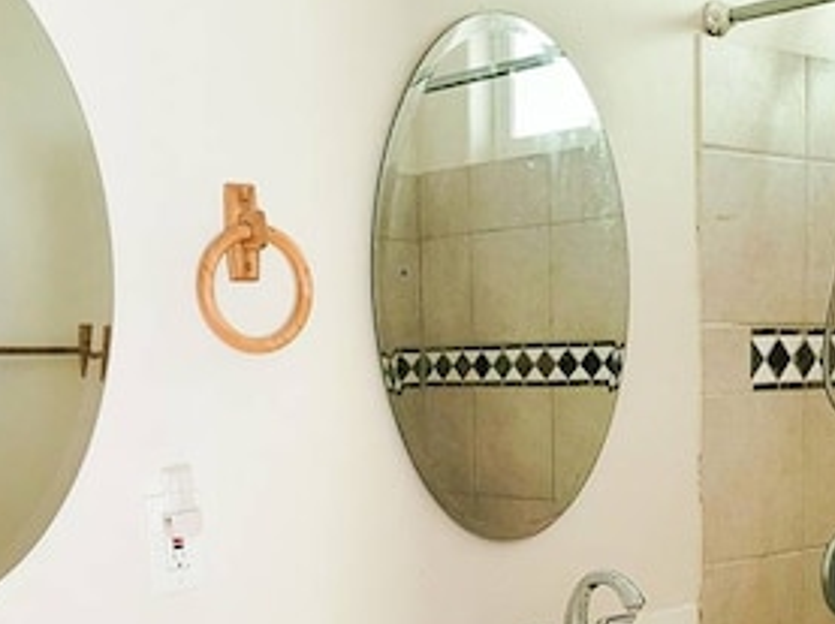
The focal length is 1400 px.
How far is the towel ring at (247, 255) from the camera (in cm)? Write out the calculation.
Edges: (252, 183), (252, 356)
Real size ≈ 21.6 cm
Size in pixels = 356 − 183 = 173 px
Distance = focal length × real size / size in pixels = 1400 × 21.6 / 173 = 174.8 cm
